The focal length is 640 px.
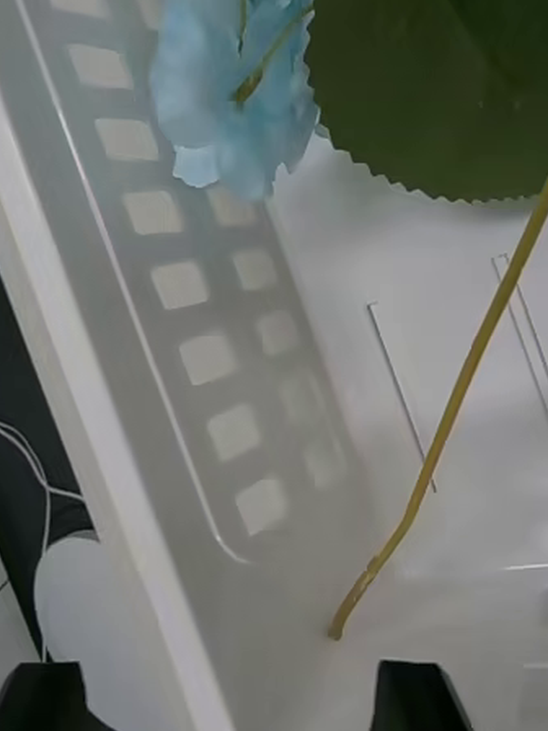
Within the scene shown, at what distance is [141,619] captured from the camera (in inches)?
7.40

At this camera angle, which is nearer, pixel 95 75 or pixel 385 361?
pixel 95 75

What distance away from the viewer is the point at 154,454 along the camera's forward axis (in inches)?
7.07

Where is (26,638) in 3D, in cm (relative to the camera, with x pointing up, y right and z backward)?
(-76.2, -68.7, -173.4)

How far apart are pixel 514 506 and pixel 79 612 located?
160.9 centimetres

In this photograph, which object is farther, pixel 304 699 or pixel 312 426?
pixel 312 426

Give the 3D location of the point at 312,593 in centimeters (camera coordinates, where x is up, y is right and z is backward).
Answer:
(-7.5, 1.2, -21.3)

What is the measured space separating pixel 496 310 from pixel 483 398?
3.1 cm

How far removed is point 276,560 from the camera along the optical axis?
20.4cm

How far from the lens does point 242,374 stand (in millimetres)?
214

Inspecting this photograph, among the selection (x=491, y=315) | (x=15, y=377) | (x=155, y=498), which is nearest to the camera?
(x=155, y=498)

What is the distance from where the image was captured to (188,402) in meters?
0.19

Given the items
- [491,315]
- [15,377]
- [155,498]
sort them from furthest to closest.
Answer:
[15,377], [491,315], [155,498]

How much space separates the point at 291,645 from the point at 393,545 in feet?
0.21

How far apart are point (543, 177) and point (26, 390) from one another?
1560 millimetres

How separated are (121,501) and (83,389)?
0.110 feet

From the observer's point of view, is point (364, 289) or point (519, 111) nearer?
point (519, 111)

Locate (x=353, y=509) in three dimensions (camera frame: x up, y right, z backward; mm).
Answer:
(-54, 29, -241)

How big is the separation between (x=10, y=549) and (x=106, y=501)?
1768mm

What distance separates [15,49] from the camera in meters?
0.18

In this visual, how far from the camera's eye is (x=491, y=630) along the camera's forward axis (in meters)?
0.21

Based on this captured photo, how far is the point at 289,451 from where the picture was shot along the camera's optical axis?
22.3 cm

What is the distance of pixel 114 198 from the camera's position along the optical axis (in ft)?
0.63
